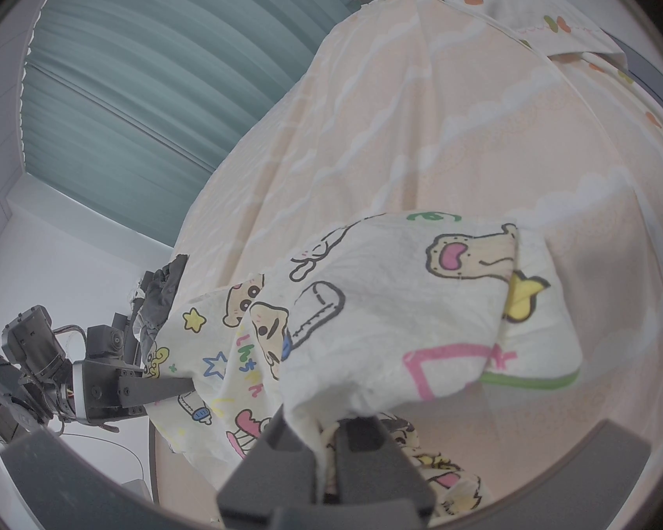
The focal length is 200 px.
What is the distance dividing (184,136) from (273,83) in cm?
83.8

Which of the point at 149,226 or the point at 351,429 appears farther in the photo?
the point at 149,226

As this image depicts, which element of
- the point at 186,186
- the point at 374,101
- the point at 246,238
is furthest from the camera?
the point at 186,186

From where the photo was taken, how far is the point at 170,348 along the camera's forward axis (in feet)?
0.449

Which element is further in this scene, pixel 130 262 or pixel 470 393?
pixel 130 262

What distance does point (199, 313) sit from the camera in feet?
0.637

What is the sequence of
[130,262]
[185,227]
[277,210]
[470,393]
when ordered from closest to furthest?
[470,393] → [277,210] → [185,227] → [130,262]

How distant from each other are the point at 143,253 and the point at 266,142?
2679mm

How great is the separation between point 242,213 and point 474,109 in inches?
13.99

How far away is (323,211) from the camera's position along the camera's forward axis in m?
0.204

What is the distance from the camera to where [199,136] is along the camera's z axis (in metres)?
1.274

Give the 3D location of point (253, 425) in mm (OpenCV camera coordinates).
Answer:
(-68, 145, 144)

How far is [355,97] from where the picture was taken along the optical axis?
190 millimetres

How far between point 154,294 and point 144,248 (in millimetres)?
2264

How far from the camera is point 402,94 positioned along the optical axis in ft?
0.476

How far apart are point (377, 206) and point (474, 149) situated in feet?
0.258

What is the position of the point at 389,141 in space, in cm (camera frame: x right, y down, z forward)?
(5.1, -10.6, 15.6)

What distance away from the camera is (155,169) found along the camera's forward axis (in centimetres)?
138.5

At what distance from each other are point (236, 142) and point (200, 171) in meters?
0.472

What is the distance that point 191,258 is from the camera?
0.620m

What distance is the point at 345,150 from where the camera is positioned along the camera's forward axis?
0.202 m

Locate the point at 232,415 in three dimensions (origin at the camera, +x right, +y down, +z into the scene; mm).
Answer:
(-88, 137, 144)

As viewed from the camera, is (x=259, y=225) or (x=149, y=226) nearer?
(x=259, y=225)
